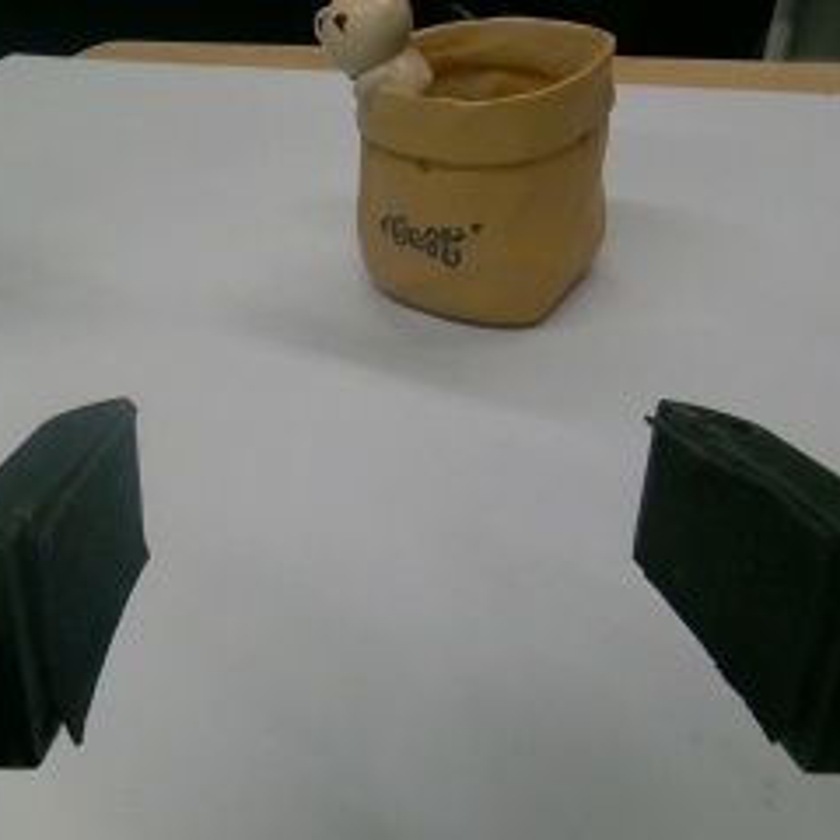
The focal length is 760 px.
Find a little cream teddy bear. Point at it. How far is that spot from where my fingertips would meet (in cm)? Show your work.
Where the fingertips would meet: pixel (384, 463), depth ≈ 11.2 cm
Little cream teddy bear: pixel (393, 68), depth ≈ 22.2 cm
Forward = object depth - fingertip depth = 22.2 - 11.2 = 11.0 cm
Right of the fingertips ≈ 1.2 cm
Down from the fingertips ≈ -10.9 cm
Total distance = √(forward² + right² + down²) = √(11.0² + 1.2² + (-10.9)²) = 15.5 cm
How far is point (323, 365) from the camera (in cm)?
25.8
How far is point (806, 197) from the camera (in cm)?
28.3
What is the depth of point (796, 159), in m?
0.306
